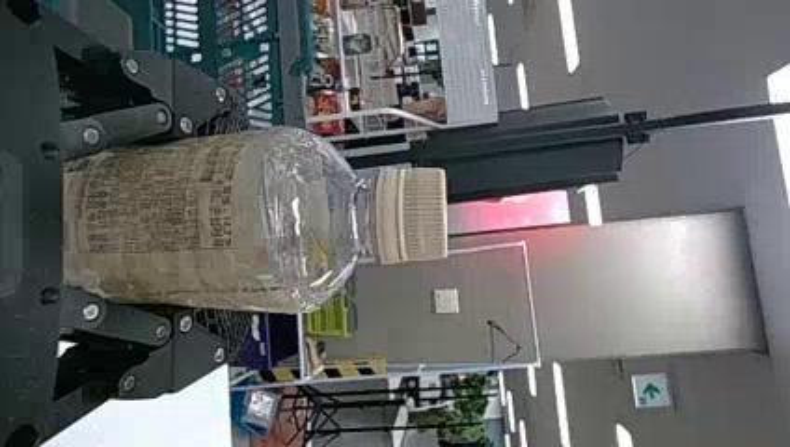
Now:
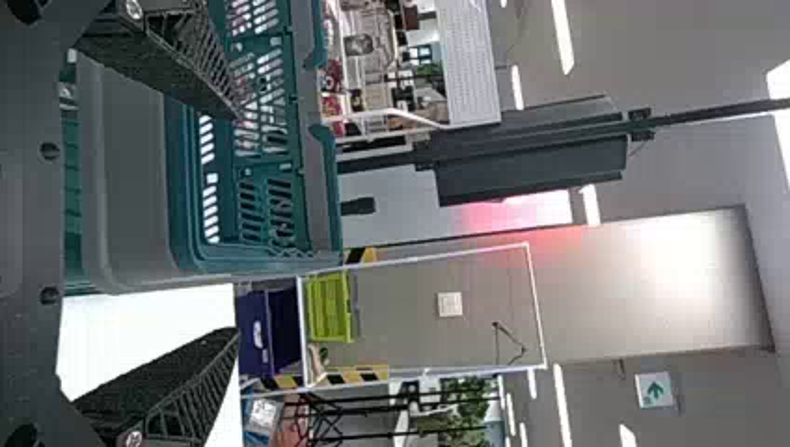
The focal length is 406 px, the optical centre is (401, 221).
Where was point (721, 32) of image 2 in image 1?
[725, 34]
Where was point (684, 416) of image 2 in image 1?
[681, 416]
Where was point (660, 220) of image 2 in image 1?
[658, 222]
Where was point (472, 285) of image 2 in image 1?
[470, 283]
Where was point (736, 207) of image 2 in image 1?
[736, 209]
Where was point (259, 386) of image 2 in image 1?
[257, 378]
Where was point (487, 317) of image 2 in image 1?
[483, 315]
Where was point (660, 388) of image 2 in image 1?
[656, 389]
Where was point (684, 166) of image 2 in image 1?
[685, 168]
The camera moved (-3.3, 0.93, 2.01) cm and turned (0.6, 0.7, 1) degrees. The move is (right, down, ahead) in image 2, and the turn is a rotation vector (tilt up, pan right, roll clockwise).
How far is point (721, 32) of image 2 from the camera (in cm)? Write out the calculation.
Match in image 1: (725, 34)
Lens distortion: small
Without the rotation = (725, 34) rotated by (-0.6, -0.7, -1) degrees = (712, 35)
Parallax in x = 712 - 721 = -9 px, too small to triangulate
Estimated depth ≈ 211.4 cm
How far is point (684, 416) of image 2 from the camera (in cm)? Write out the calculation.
Match in image 1: (681, 416)
Lens distortion: small
Without the rotation = (681, 416) rotated by (-0.6, -0.7, -1) degrees = (678, 415)
Parallax in x = 678 - 684 = -6 px, too small to triangulate
Estimated depth ≈ 262.6 cm
